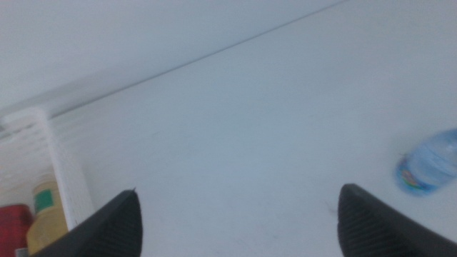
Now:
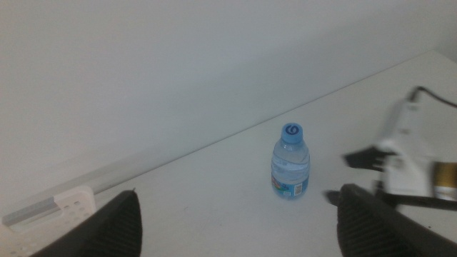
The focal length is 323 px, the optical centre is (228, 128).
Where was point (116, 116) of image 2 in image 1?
[69, 26]
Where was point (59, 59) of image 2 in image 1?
out of view
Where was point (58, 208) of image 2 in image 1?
[8, 133]
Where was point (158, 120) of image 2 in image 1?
[120, 34]
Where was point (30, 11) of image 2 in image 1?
out of view
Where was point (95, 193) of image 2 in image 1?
[52, 117]
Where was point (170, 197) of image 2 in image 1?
[137, 122]
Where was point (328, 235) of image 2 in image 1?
[302, 162]
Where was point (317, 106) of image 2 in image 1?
[299, 28]
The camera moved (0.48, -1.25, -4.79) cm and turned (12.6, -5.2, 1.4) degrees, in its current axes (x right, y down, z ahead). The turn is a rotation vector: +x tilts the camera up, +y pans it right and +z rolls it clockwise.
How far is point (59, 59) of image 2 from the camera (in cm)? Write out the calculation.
In image 1: out of view, so can't triangulate
Depth ≈ 45.5 cm
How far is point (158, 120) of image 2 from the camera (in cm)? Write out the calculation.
In image 1: (120, 34)
Lens distortion: small
Without the rotation = (120, 34) rotated by (-12.6, 5.2, -1.4) degrees = (154, 111)
Shift in y = 111 − 120 = -9 px, too small to triangulate
Depth ≈ 61.3 cm
